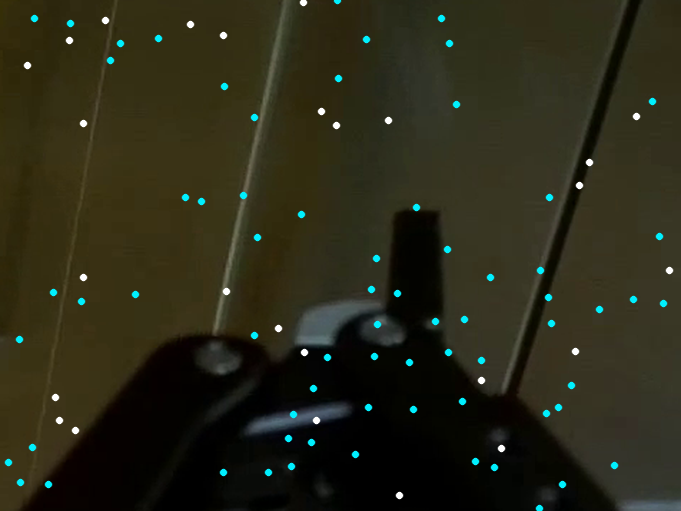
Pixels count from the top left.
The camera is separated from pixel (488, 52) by 26 centimetres.
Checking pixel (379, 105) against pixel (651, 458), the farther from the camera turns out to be pixel (379, 105).
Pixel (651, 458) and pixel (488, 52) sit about 11 centimetres from each other.
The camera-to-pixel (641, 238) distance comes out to 23 centimetres.
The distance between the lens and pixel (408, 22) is 28 centimetres.
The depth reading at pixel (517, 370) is 27 centimetres.
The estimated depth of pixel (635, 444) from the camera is 24 centimetres.
